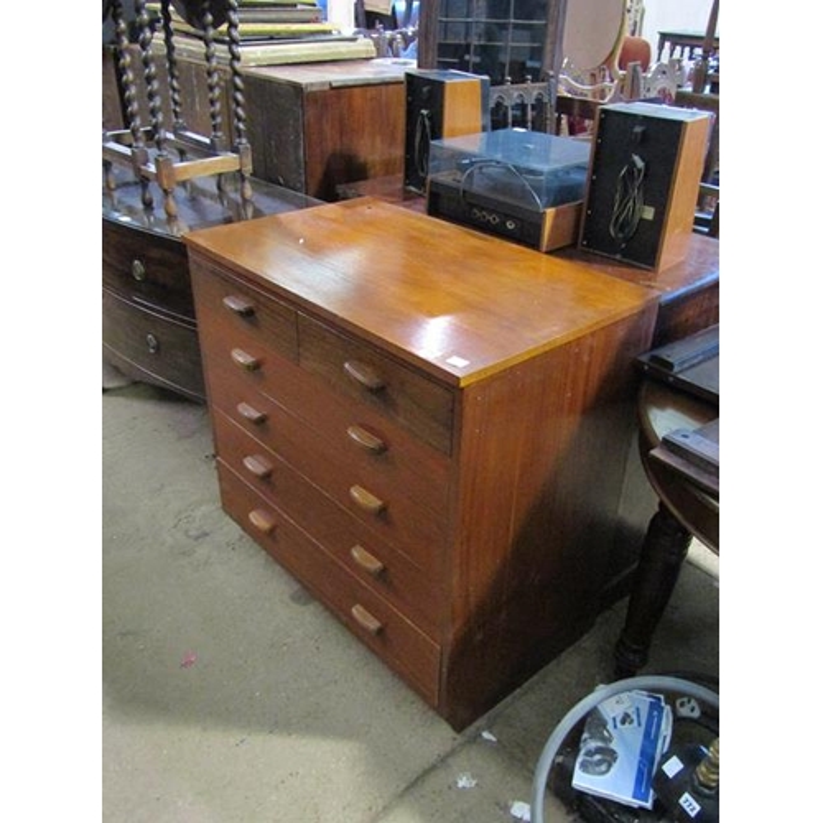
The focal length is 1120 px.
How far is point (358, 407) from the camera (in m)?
2.092
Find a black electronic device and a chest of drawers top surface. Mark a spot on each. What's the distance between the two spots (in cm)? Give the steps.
Black electronic device: pixel (644, 181), depth ≈ 216.1 cm
Chest of drawers top surface: pixel (422, 283), depth ≈ 211.1 cm
Offset across the image ≈ 47.6 cm
Depth offset = 216.1 − 211.1 = 5.0 cm
Total distance = √(offset across the image² + depth offset²) = √(47.6² + 5.0²) = 47.9 cm
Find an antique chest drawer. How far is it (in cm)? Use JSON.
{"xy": [334, 586], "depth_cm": 242.7}
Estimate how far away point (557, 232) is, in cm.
228.8
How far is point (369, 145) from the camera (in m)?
2.993
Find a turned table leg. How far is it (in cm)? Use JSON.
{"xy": [650, 590], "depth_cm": 222.4}
